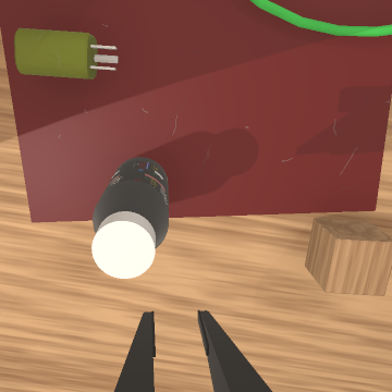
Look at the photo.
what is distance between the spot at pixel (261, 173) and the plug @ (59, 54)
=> 17 cm
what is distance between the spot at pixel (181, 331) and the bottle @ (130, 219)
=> 19 cm
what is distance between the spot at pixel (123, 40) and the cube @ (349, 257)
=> 22 cm
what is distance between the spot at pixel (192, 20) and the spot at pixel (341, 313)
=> 27 cm
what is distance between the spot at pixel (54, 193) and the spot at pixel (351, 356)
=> 30 cm
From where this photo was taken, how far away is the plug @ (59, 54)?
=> 21 cm
